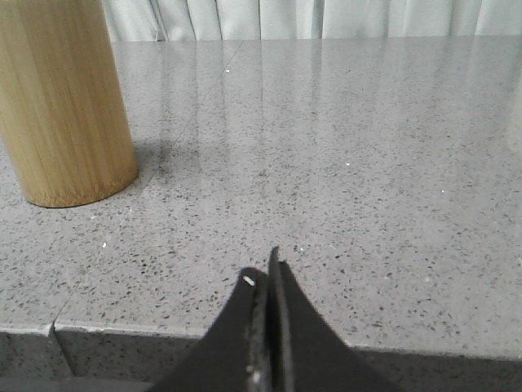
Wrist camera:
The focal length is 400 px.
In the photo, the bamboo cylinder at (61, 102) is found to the left of the gripper.
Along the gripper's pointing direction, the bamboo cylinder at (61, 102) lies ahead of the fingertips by 143 millimetres.
